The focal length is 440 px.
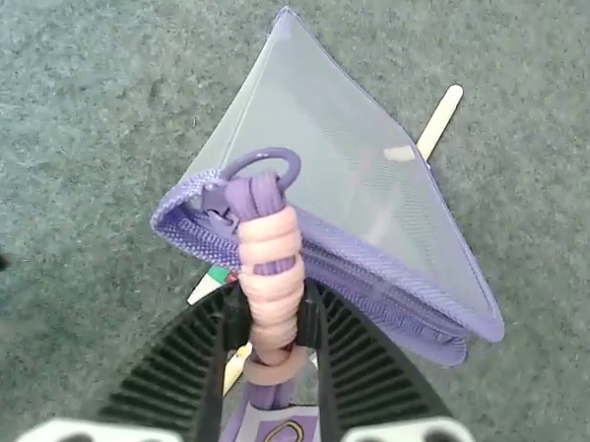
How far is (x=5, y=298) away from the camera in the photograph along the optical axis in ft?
0.915

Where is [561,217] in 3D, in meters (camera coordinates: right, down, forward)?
(0.196, -0.003, 0.323)

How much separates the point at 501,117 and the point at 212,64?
21.6 centimetres

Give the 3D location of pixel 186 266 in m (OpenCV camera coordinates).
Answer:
(-0.071, 0.030, 0.293)

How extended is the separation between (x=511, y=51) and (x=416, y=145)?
0.111m

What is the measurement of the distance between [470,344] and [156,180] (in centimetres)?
24.0

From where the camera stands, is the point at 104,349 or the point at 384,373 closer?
the point at 384,373

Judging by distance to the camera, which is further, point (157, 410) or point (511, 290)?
point (511, 290)

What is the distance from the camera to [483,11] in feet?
1.123

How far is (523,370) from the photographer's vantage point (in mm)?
303

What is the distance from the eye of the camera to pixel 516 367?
11.93 inches

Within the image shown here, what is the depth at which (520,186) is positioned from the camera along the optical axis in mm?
324

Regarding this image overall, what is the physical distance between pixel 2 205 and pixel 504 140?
34.7cm

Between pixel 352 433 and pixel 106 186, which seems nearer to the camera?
pixel 352 433

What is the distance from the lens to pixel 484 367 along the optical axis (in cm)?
30.1

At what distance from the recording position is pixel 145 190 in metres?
0.298

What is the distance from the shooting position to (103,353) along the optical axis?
0.919 feet
